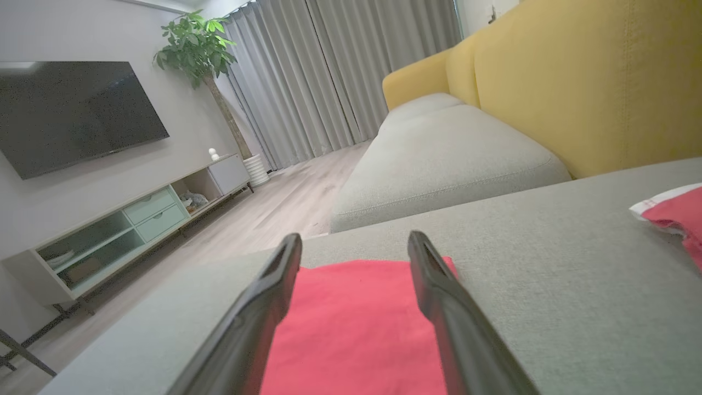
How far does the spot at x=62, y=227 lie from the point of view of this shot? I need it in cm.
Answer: 170.4 centimetres.
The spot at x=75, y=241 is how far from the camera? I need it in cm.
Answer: 164.9 centimetres.
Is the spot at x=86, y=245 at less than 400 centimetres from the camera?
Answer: Yep.
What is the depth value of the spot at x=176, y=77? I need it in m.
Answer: 2.870 metres.
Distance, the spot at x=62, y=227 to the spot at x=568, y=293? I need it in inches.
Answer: 101.2 inches.
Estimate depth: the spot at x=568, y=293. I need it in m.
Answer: 0.207 metres.
